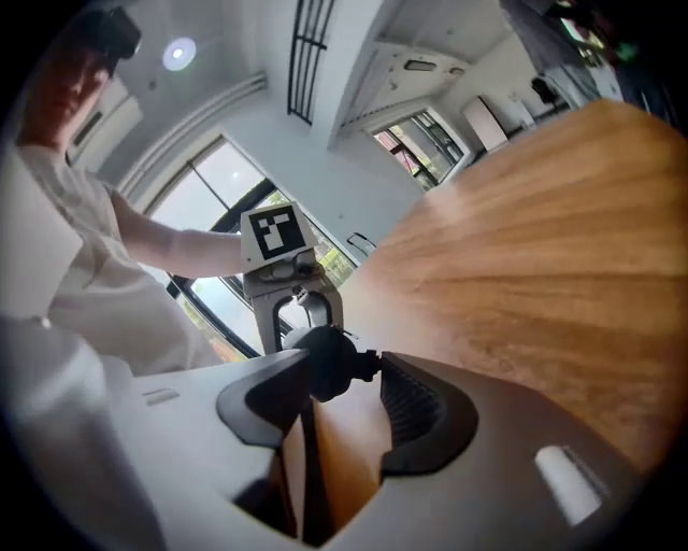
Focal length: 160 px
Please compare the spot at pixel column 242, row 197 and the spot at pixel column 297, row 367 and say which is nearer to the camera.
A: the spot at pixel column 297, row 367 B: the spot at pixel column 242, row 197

A

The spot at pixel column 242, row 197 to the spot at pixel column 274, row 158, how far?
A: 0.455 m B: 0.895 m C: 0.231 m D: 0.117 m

B

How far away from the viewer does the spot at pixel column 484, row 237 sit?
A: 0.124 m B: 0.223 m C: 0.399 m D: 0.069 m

B

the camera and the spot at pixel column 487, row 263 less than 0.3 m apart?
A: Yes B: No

A

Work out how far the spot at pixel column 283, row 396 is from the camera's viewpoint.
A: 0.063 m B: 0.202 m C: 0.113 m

A

